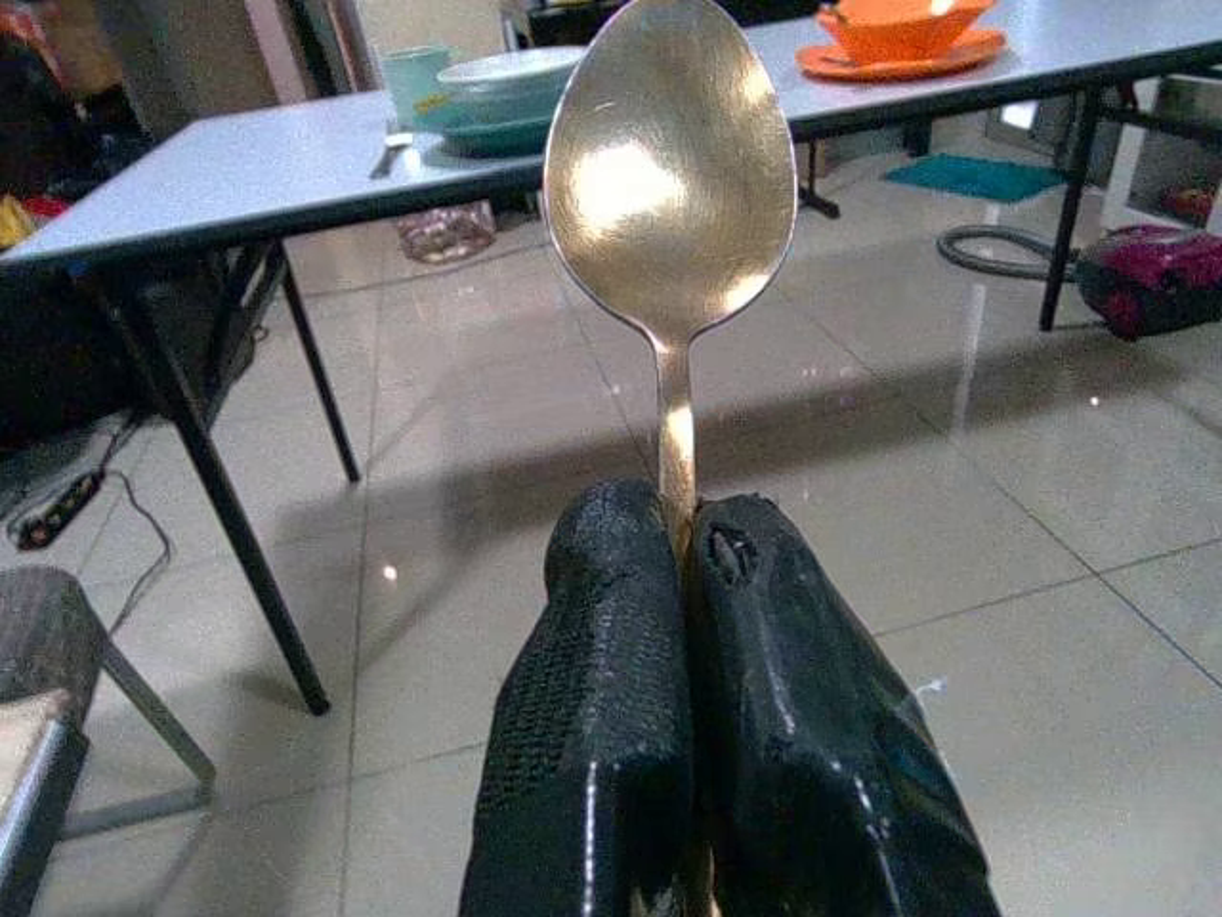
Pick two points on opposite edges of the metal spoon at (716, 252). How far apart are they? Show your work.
True span ≈ 3.2 cm
Edge pixels: (596, 302), (792, 222)
Span in pixels = √((792 − 596)² + (302 − 222)²) = 212 px
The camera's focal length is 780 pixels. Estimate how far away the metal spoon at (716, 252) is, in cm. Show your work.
Distance from the camera = focal length × true span / span in pixels = 780 × 3.2 / 212 = 11.8 cm
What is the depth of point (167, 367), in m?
0.732
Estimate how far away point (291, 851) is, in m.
0.848
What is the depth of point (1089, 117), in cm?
129.7
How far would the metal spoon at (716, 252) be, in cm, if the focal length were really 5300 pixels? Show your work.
Distance from the camera = focal length × true span / span in pixels = 5300 × 3.2 / 212 = 80.0 cm
